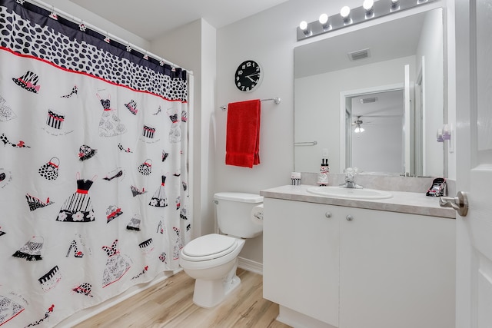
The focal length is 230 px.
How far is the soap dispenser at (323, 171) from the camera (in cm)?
177.2
